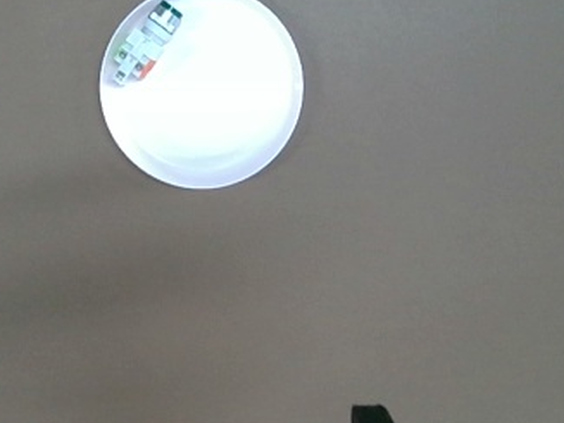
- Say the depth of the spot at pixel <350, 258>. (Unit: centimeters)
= 66.3
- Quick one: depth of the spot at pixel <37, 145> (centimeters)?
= 61.3
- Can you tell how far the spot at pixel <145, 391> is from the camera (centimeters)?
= 67.4
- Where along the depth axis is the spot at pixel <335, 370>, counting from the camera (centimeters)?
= 68.6
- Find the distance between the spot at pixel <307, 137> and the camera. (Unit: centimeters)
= 63.5
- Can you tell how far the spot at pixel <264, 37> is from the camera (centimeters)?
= 60.7
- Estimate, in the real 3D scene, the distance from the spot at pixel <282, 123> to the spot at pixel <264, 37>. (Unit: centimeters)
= 8.1
